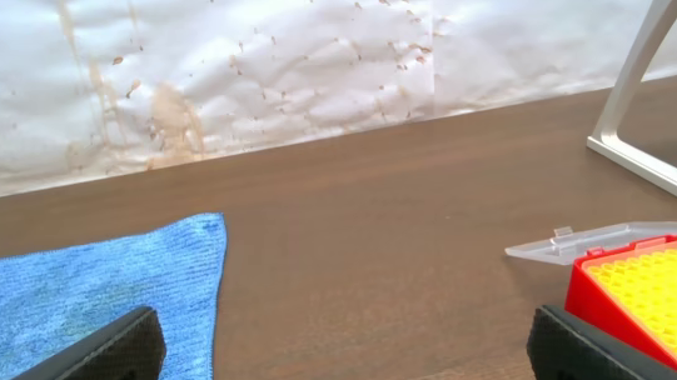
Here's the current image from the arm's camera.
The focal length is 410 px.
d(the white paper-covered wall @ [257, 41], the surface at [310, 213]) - 10.5 in.
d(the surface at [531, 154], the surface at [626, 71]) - 5.2 in.
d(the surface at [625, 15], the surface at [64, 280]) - 33.4 in.
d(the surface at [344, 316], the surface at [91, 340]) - 10.1 in.
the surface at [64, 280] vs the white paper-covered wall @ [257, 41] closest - The surface at [64, 280].
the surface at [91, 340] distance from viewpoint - 3.1 in.
